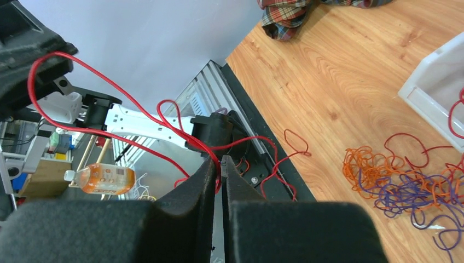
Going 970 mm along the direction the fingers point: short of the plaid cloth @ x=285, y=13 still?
No
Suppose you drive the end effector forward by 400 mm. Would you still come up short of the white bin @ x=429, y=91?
No
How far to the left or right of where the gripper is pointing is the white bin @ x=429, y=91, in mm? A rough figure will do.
Right 298 mm
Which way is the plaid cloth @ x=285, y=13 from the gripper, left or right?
Right
